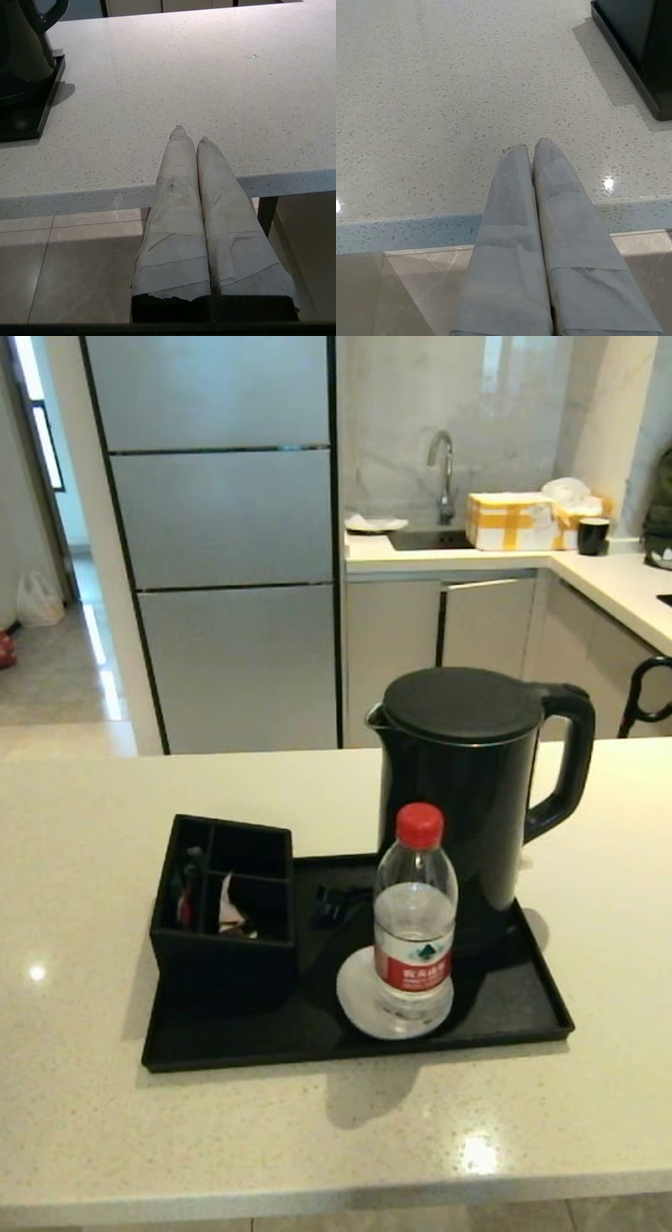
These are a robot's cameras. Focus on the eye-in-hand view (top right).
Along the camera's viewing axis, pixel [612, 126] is 38.5 centimeters out.
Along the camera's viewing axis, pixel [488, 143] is 37.2 centimeters out.
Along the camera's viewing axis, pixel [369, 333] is 110.7 centimeters out.
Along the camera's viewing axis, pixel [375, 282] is 120.5 centimeters out.
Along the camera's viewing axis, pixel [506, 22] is 55.5 centimeters out.
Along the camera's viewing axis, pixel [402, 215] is 31.3 centimeters out.
